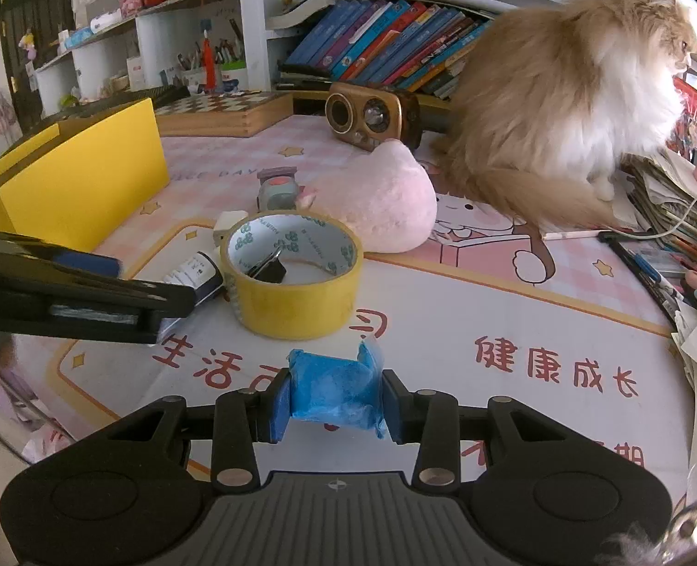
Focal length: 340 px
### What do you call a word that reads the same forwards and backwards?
A palindrome

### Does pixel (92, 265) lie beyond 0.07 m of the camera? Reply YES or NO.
YES.

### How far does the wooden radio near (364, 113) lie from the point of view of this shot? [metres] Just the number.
0.403

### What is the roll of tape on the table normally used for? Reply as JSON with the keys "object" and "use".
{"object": "roll of tape", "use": "sealing boxes and sticking things together"}

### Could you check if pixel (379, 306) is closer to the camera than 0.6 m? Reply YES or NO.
YES.

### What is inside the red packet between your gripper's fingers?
The packet is blue, not red.

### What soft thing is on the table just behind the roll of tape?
A pink plush toy

